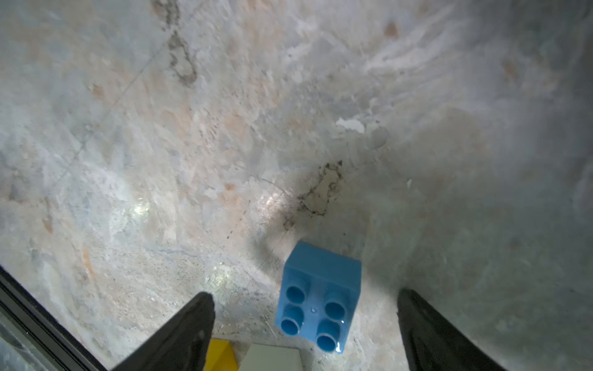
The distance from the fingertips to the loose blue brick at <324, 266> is 0.8 inches.
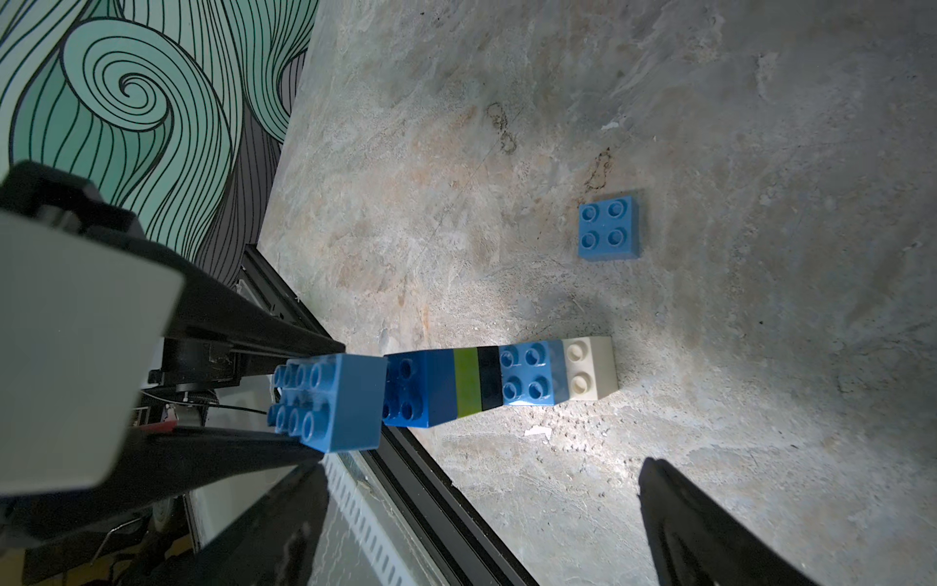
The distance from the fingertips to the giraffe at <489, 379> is 3.4 inches.
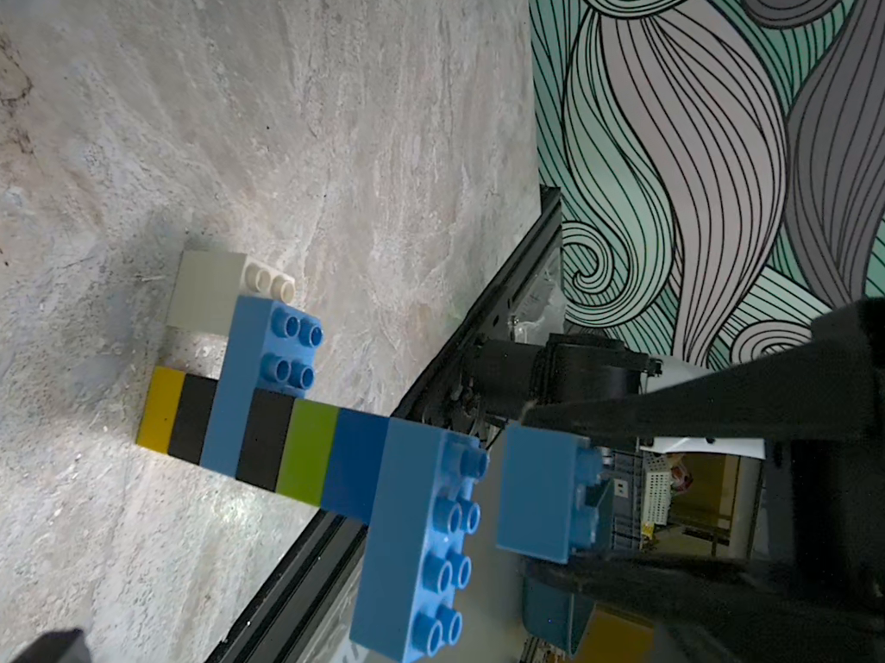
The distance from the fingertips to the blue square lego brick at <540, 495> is 3.1 inches.
